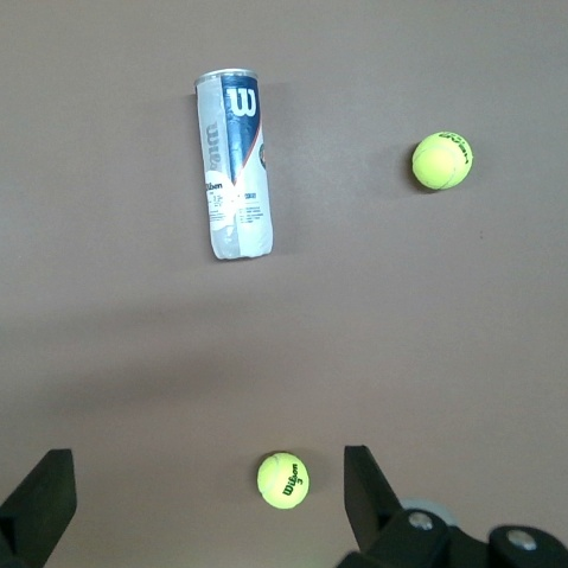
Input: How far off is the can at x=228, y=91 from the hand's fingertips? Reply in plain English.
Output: I'd put it at 43.3 cm.
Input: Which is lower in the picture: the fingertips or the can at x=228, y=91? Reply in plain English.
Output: The fingertips are lower in the picture.
